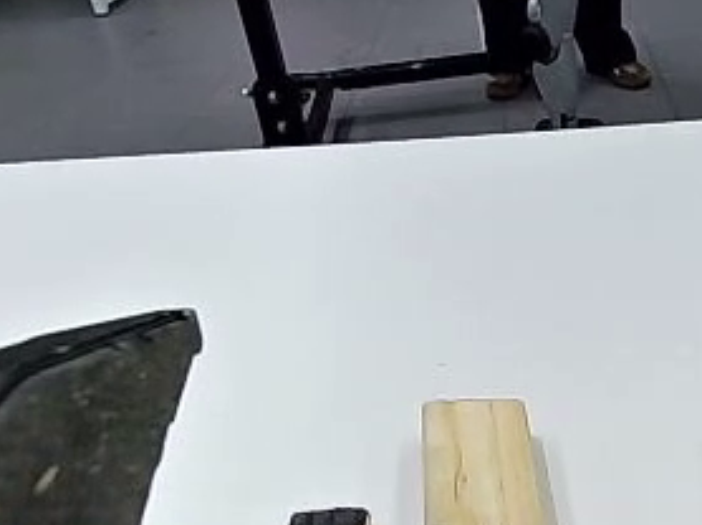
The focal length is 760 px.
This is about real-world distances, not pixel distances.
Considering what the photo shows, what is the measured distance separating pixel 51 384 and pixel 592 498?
203 mm

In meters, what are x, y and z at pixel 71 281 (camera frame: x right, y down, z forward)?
(-0.133, 0.010, 0.414)

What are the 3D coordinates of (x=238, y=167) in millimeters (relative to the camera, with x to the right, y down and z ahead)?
(-65, -56, 488)

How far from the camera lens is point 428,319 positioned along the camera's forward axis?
33.3cm

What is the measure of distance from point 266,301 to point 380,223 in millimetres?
77

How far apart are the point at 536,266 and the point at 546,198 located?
0.062 metres

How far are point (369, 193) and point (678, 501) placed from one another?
25.6 cm

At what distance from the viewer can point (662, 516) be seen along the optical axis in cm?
22.5

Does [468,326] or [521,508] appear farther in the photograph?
[468,326]

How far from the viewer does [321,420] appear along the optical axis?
0.296 m

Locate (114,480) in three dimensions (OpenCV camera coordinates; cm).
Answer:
(-2.3, 2.2, 8.4)

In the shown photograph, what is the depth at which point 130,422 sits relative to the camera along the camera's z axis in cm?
8.7

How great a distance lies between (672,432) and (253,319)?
0.191m

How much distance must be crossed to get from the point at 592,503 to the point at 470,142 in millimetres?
275

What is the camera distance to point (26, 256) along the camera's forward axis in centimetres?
44.2

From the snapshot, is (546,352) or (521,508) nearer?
(521,508)

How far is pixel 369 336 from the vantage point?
0.331 meters

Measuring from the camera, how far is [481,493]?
0.717 ft

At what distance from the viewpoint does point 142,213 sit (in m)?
0.461

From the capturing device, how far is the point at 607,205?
0.381 meters
